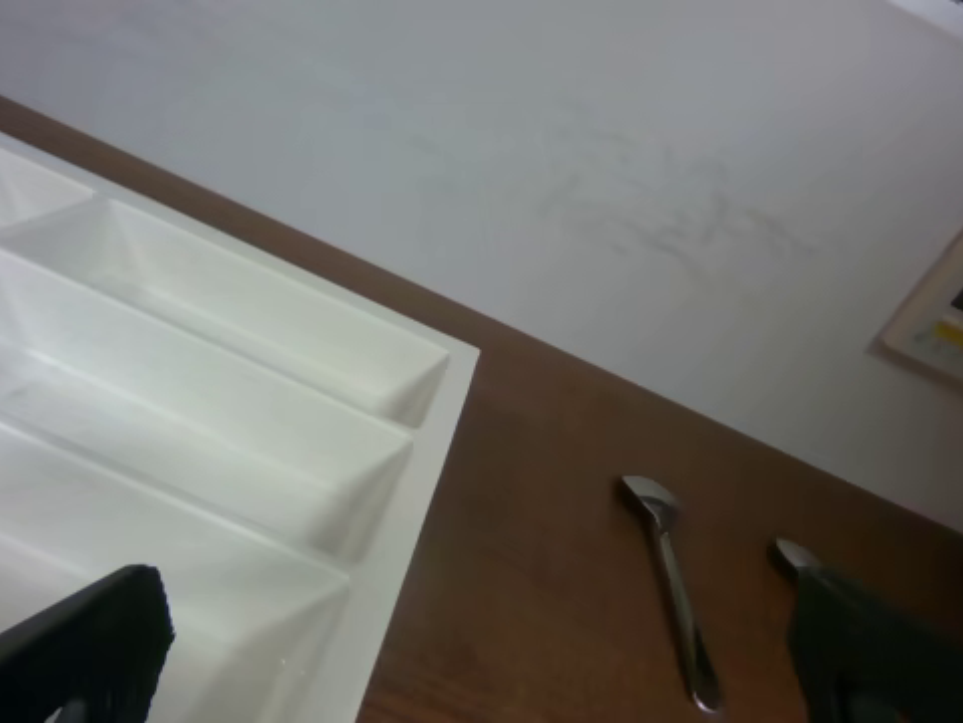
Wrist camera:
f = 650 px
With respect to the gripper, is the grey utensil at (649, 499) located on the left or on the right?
right
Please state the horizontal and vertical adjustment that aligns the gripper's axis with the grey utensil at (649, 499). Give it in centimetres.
12.1 centimetres right / 20.4 centimetres down
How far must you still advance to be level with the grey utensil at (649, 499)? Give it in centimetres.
29.8 centimetres
